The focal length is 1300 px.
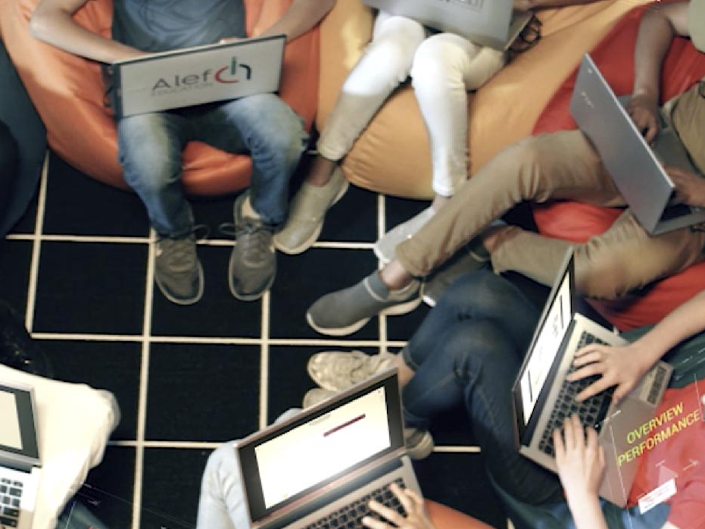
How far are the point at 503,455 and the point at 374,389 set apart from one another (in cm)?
42

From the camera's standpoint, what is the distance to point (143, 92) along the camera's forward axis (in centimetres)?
291

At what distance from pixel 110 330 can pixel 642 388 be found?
1.26 meters

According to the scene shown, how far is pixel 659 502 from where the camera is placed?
254cm

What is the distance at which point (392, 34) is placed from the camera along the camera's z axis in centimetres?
315

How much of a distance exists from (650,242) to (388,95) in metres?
0.71

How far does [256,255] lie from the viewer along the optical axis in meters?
3.21

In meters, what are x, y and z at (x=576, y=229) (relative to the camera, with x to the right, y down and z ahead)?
(0.53, -0.08, 3.14)

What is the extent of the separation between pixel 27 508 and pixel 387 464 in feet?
2.30

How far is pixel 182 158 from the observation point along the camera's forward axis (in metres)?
3.09

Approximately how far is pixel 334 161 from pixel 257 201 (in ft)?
0.78

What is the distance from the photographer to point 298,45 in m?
3.15

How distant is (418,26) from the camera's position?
3.18 m

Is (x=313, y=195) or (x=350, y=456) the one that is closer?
(x=350, y=456)

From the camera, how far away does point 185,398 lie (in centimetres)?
310

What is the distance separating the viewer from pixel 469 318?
2.79 m

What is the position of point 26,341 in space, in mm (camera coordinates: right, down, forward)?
(-773, 184, 3042)

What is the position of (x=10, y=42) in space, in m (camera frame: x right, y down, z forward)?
(-0.84, -0.55, 3.12)

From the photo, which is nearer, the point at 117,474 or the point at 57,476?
the point at 57,476

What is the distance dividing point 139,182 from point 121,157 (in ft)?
0.25

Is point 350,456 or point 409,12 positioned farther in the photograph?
point 409,12
